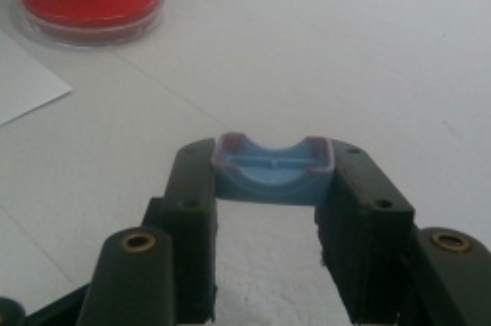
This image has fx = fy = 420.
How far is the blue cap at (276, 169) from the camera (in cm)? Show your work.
True size ~ 2.3 cm
Endpoints: (213, 166), (332, 172)
Apparent size = sqrt((332 - 213)**2 + (172 - 166)**2) = 119 px
Distance = focal length * true size / apparent size = 420 * 2.3 / 119 = 8.1 cm
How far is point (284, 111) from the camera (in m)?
0.205
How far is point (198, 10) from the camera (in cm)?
26.4
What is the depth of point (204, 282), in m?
0.065
